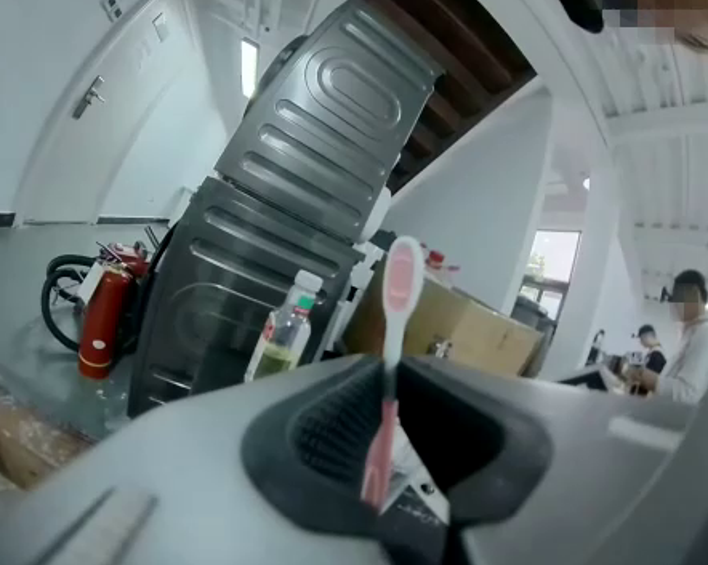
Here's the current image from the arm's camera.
Operator: What's the distance to the point at <558, 127> from the camera position (centimeters)? Reply in plain English.
Robot: About 104.4 centimeters.
Operator: Depth to the capped bottle at <284, 330>, please. In centimeters, please. Reply in plain English.
Robot: I'd estimate 36.7 centimeters.
Operator: Is the separation between the point at <177, 101> and the camera under 400 centimeters? Answer yes or no.
Robot: yes
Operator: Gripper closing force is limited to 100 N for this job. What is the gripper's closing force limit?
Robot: 100 N
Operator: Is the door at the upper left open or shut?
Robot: Shut
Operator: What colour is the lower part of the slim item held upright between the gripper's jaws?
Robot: Pink
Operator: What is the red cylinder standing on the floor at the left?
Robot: A fire extinguisher
Operator: Distance of the point at <330, 42> from camera < 100 centimeters? Answer yes or no.
Robot: yes
